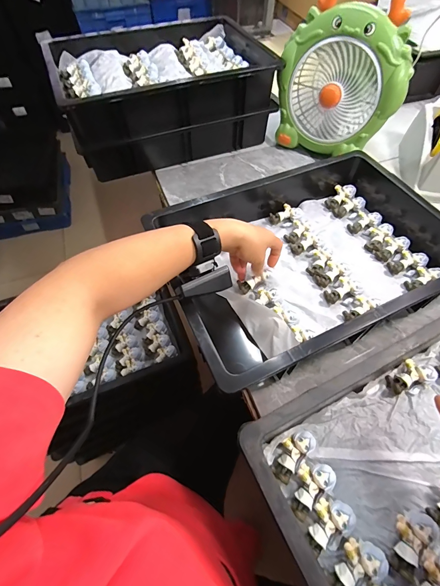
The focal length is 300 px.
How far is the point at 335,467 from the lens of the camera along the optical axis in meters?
0.361

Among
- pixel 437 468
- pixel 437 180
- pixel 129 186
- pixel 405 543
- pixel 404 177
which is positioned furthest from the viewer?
pixel 129 186

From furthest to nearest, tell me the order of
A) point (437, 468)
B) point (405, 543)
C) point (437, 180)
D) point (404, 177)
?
point (404, 177) → point (437, 180) → point (437, 468) → point (405, 543)

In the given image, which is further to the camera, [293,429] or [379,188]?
[379,188]

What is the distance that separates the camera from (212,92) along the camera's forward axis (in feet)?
1.966

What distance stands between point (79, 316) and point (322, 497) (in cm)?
32.9

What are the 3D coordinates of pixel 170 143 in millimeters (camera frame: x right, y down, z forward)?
(-109, -329, 656)

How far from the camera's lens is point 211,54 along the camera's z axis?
0.753 metres

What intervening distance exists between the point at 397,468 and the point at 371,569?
11.1 cm

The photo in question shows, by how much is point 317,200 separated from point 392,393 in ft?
1.288

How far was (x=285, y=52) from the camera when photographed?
0.626 meters

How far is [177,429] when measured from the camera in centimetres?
57.4

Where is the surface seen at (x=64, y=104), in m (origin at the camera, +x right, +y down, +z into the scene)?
(-0.270, -0.328, 0.517)

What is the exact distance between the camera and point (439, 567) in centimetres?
29.7

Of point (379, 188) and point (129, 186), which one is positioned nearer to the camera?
point (379, 188)

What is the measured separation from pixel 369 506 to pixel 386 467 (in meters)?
0.050

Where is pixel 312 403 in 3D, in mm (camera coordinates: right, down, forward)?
(100, 120, 322)

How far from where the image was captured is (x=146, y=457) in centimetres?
54.0

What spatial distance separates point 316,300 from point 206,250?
0.237 meters

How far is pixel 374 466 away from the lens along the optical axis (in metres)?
0.362

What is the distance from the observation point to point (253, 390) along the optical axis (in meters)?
0.414

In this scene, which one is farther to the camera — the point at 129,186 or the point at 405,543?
the point at 129,186

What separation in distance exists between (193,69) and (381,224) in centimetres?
56.4
